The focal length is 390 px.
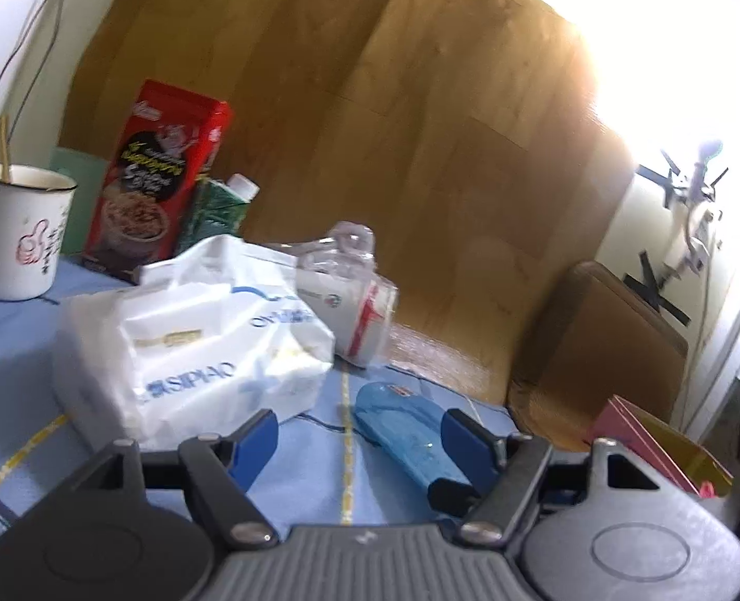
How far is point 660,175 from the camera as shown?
0.447 meters

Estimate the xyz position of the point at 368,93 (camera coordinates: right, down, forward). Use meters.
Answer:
(-0.001, -0.237, 0.394)

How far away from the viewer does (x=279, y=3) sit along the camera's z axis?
0.346m

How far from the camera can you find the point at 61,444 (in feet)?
0.407

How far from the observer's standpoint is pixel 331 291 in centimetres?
36.1

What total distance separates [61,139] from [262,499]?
1.721 feet

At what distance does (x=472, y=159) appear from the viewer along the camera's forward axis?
1.395 ft

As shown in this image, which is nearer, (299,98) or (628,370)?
(299,98)

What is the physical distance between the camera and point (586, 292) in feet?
1.528

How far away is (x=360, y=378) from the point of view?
1.138ft

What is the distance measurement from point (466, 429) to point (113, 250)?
1.078ft

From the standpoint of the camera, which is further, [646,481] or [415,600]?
[646,481]

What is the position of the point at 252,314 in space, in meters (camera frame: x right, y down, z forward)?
(-0.064, 0.007, 0.202)

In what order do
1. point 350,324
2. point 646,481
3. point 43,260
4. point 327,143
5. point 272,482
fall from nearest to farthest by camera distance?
1. point 646,481
2. point 272,482
3. point 43,260
4. point 350,324
5. point 327,143

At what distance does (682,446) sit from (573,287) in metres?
0.352

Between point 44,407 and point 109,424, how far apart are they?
57 mm

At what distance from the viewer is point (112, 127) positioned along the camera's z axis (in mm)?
368

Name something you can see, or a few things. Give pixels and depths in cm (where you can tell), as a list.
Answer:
- enamel mug (12, 229)
- blue translucent case (400, 432): 24.6 cm
- green carton (215, 212): 31.2 cm
- white tissue pack (190, 339): 16.1 cm
- blue cloth (7, 364)
- red box (157, 176): 28.9 cm
